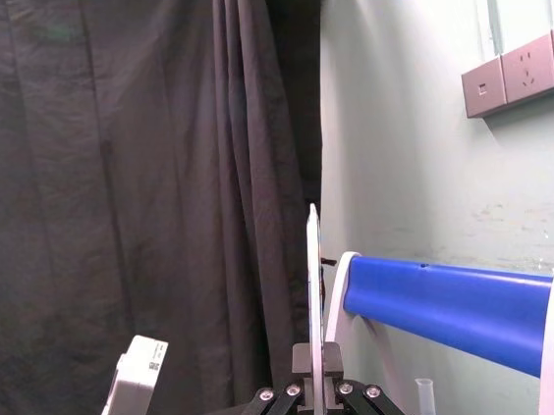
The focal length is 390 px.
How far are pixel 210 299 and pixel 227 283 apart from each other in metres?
0.122

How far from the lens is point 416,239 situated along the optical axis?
93.9 centimetres

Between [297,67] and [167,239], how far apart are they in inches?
25.76

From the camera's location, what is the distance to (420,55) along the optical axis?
87.4cm

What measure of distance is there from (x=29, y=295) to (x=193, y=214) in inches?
18.90

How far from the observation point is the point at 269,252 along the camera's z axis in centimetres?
88.1

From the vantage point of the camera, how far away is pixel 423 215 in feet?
2.984

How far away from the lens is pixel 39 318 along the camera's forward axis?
104.6 cm

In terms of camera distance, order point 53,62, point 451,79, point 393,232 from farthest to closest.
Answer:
point 53,62 > point 393,232 > point 451,79

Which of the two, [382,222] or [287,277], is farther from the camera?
[382,222]

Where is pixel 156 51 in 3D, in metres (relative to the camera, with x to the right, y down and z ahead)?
(-0.345, -0.450, 1.133)

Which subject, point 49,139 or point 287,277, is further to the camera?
point 49,139

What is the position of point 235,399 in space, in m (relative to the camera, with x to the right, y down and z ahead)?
(-0.108, 0.501, 0.996)

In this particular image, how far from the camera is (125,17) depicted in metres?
1.129

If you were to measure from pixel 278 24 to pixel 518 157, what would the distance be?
2.674 feet

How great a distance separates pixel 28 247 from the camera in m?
1.053

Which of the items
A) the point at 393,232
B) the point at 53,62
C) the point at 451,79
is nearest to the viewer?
the point at 451,79

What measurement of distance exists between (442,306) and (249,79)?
728 mm

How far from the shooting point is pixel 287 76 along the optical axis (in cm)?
119.7

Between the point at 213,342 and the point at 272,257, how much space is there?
0.359 m

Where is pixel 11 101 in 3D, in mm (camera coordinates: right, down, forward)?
(-716, -286, 1071)

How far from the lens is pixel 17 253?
104.9cm
